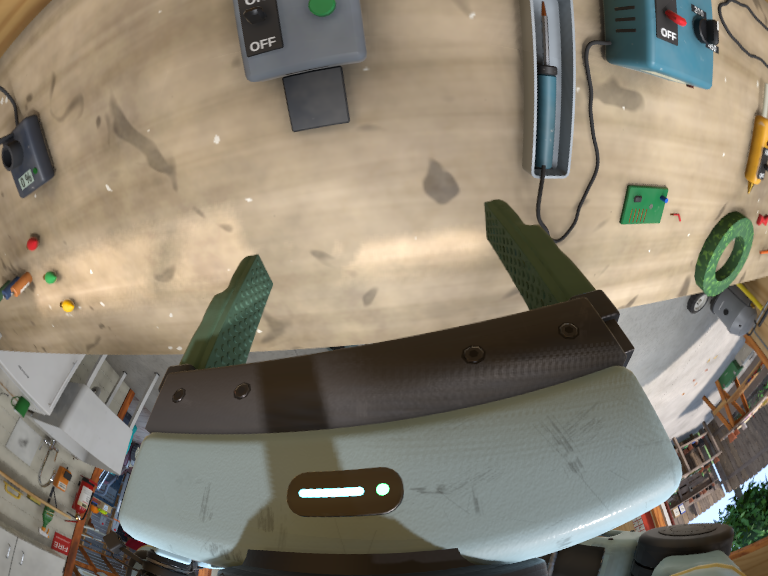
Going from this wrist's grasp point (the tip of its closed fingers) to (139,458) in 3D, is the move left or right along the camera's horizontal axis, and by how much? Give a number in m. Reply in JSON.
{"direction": "left", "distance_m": 0.050}

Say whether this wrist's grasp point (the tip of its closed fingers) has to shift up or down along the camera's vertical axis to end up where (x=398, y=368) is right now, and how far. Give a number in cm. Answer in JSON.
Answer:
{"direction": "down", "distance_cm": 3.7}

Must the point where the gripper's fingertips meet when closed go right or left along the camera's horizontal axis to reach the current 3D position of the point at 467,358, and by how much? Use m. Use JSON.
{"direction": "right", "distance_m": 0.022}

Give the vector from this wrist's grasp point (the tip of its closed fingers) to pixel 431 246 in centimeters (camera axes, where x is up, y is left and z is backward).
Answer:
(3.0, -6.5, -23.9)

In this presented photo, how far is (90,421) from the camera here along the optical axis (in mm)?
1193

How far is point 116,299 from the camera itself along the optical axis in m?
0.426

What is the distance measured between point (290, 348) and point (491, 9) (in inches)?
20.89

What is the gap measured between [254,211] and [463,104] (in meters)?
0.264

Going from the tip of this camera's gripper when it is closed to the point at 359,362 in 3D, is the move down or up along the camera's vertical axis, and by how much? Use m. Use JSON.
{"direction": "down", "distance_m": 0.036}

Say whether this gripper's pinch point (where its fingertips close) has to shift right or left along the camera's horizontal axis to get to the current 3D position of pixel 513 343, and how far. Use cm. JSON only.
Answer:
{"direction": "right", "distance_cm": 3.2}

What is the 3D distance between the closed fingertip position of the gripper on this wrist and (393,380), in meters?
0.100

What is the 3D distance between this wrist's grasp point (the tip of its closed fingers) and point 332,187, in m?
0.216

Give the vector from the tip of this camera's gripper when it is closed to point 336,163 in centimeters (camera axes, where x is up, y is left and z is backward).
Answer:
(11.3, 4.5, -17.3)

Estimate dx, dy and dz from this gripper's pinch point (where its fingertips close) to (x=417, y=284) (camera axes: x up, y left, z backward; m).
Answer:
(-0.016, -0.051, -0.274)

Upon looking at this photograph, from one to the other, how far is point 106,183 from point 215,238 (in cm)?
19.2

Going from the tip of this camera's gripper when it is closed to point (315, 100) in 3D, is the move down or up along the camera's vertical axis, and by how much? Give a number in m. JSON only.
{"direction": "up", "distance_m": 0.161}

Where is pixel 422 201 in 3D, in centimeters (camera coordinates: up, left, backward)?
(9.8, -4.4, -35.4)

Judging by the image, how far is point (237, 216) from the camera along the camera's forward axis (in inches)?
13.99

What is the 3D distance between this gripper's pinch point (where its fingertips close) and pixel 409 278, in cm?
27.1

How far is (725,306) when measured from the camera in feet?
4.877
